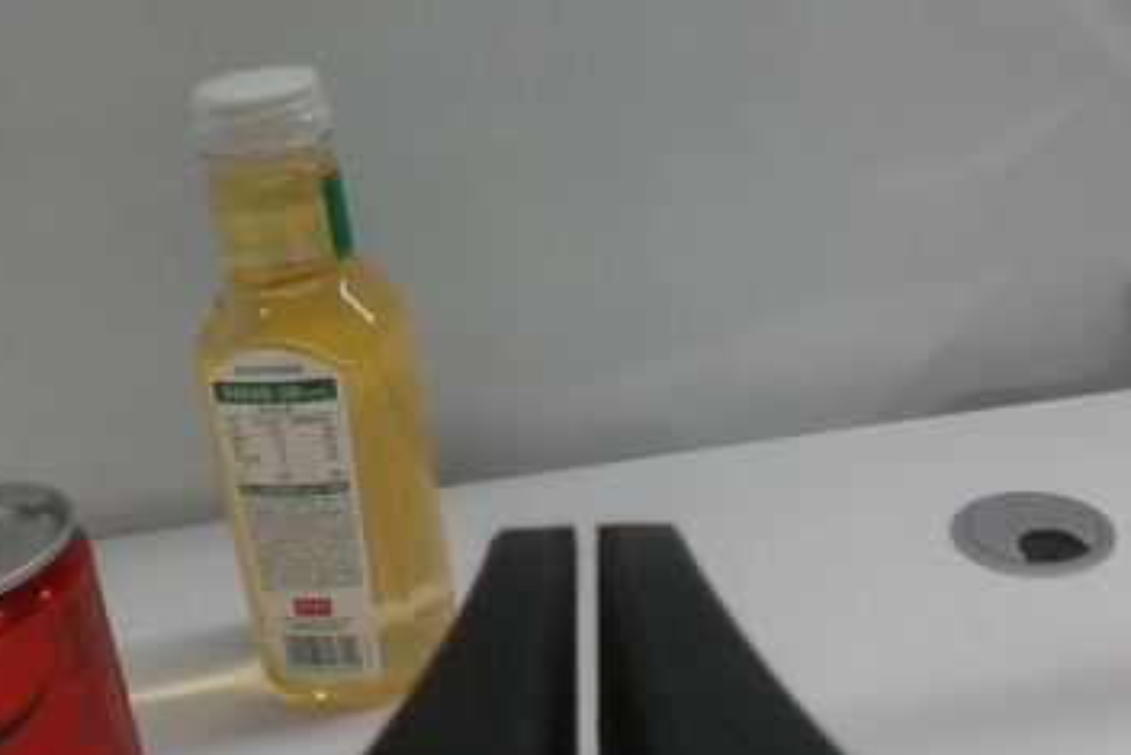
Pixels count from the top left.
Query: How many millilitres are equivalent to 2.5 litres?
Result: 2,500 millilitres
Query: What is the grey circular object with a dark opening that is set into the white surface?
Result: It is a cable grommet.
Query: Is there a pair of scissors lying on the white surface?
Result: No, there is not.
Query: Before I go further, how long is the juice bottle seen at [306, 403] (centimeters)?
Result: 20.6 cm
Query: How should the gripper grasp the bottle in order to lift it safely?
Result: The gripper should close gently around the middle of the body and keep the bottle upright.
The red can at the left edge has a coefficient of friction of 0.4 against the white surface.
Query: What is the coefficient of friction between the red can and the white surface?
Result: The coefficient of friction is 0.4.
